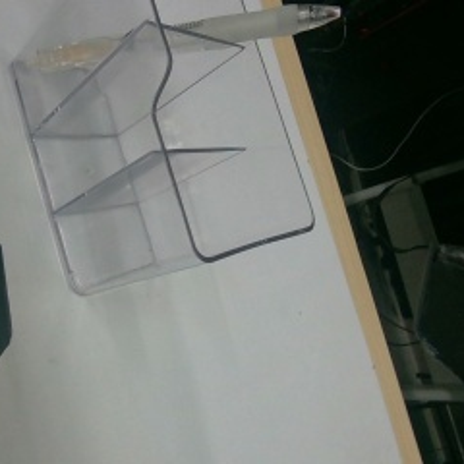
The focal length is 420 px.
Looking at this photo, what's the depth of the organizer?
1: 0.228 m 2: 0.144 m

2

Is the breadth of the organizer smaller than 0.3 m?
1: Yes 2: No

1

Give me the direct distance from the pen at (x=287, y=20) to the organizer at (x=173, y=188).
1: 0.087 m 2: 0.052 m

1

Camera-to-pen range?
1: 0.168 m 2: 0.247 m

1

